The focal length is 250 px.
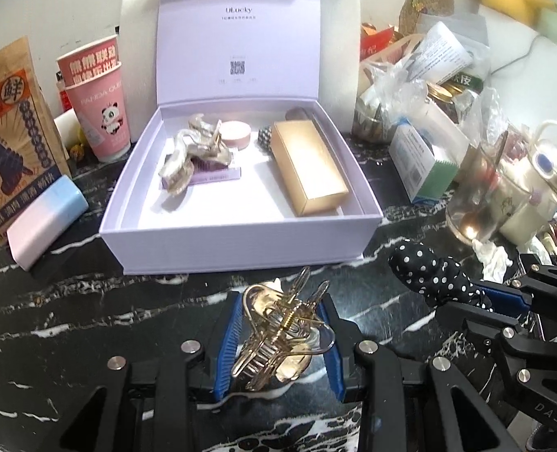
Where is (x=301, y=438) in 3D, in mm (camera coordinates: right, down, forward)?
(16, 148, 128)

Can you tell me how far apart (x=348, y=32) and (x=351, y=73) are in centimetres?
6.6

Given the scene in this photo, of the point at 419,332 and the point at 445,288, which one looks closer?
the point at 445,288

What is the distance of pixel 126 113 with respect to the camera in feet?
0.97

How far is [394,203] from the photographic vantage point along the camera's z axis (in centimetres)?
28.5

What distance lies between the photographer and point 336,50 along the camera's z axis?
0.939 ft

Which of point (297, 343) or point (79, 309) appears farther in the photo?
point (79, 309)

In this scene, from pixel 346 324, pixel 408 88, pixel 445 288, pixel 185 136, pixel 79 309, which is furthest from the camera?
pixel 408 88

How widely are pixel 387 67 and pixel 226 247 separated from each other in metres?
0.30

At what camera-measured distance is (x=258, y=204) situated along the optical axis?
0.848 feet

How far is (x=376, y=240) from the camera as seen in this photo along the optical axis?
0.805ft

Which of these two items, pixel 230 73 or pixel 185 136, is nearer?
pixel 185 136

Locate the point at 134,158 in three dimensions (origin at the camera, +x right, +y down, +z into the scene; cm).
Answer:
(-14.9, -7.1, 22.4)

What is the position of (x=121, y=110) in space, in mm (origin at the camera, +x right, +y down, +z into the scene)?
(-216, -163, 271)

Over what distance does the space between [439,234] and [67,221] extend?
441mm

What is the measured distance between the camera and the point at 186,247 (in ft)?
0.59

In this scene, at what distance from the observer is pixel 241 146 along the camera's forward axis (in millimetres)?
311

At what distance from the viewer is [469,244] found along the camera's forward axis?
0.25m

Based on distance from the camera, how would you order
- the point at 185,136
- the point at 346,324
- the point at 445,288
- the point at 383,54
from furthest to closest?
1. the point at 383,54
2. the point at 185,136
3. the point at 445,288
4. the point at 346,324

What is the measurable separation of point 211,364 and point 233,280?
13.5 cm

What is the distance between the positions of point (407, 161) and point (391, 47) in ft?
0.62

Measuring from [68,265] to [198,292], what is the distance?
15.6cm

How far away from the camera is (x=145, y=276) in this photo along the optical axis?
19.9 cm
